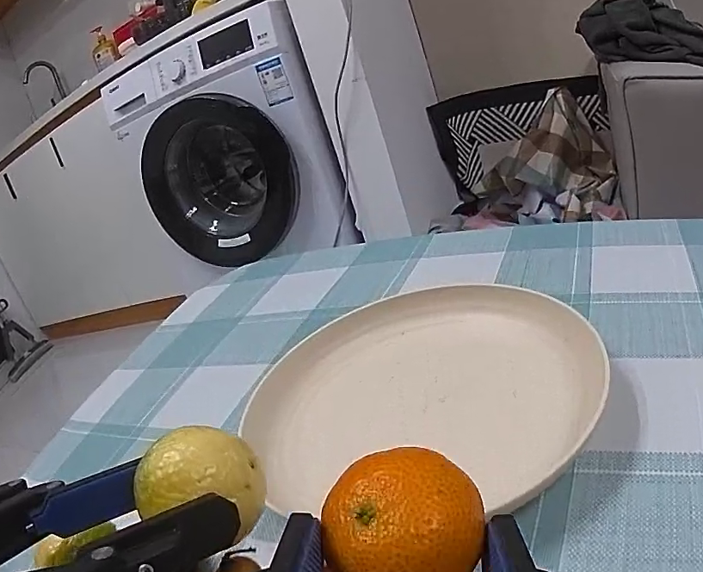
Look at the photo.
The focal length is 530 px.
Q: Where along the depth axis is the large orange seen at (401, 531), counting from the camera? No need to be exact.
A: 99 mm
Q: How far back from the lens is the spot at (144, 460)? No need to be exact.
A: 171 mm
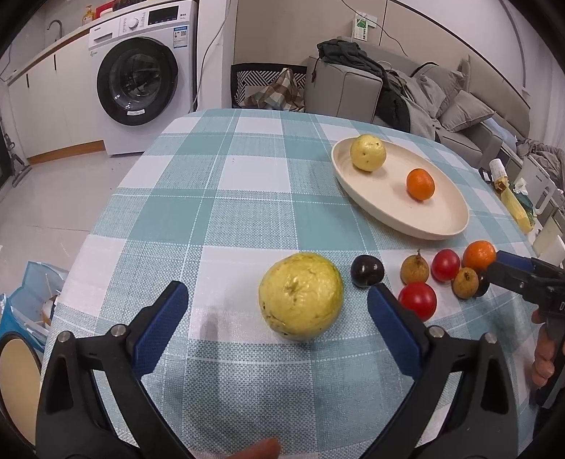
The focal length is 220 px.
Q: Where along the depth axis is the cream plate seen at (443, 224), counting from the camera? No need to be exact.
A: 219 mm
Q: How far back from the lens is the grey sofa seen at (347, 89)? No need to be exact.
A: 752 mm
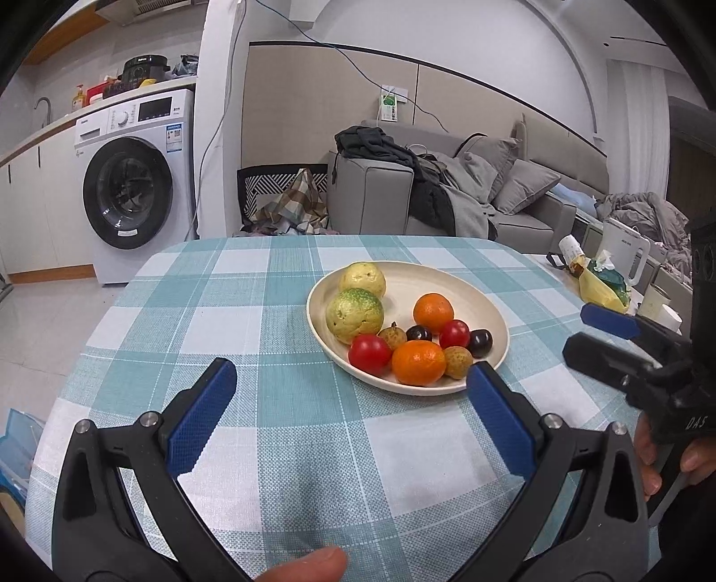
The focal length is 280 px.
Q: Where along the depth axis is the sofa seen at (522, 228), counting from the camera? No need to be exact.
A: 1166 mm
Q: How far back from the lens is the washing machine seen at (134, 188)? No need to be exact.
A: 972 mm
